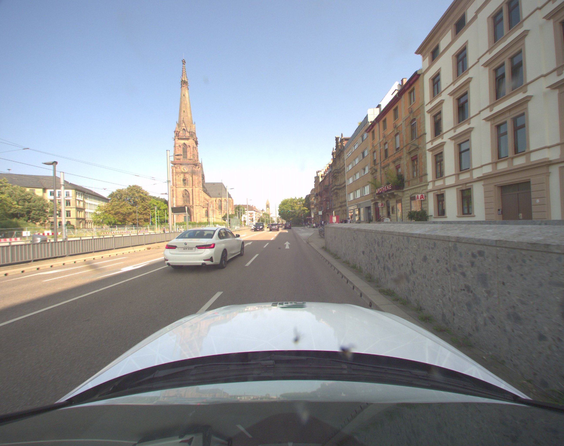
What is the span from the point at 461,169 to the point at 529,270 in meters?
18.7

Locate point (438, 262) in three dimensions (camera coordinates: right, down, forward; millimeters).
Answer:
(2068, 543, 2861)

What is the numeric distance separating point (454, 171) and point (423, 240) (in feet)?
58.5

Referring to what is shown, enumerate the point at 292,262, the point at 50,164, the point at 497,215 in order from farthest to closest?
1. the point at 497,215
2. the point at 50,164
3. the point at 292,262

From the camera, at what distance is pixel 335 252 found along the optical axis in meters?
9.30

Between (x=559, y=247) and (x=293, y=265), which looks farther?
(x=293, y=265)

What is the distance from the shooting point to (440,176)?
1883 cm

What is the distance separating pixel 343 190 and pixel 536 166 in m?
38.0

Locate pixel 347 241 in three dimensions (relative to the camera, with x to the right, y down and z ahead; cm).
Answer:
(214, 68, 739)

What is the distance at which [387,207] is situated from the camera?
28.0m

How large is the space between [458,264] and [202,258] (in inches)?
221

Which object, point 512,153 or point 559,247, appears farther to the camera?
point 512,153

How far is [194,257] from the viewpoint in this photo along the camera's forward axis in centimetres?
587

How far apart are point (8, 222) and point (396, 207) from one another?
3798 inches

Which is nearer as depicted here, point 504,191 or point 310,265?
point 310,265

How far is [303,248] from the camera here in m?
13.3

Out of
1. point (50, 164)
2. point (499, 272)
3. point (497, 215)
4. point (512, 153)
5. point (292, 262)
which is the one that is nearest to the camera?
point (499, 272)

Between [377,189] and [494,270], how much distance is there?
28352 millimetres

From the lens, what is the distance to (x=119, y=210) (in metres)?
78.6

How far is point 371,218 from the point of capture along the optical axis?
32034mm

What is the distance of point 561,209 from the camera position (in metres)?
10.2

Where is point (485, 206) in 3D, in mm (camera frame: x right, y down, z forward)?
(13177, -1021, 13924)

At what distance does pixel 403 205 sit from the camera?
23.8 m
